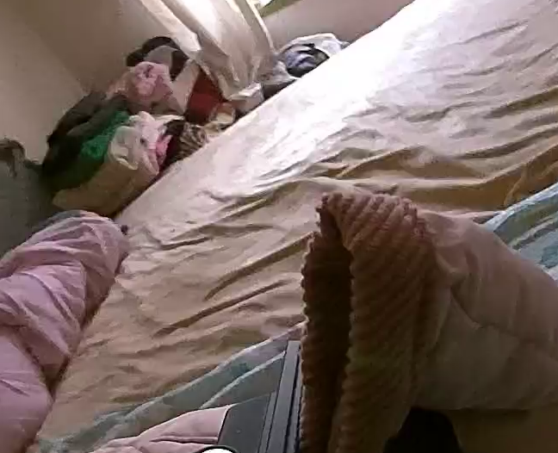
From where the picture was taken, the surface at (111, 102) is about 220.7 cm away.
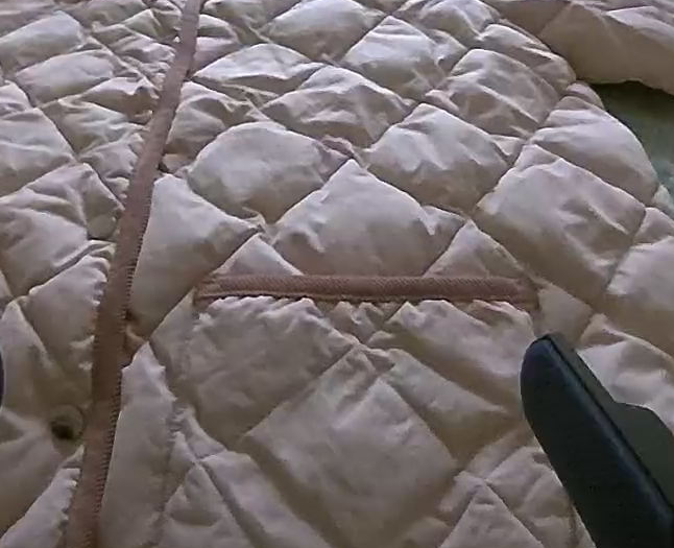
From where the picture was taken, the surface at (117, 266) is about 27.3 cm away.
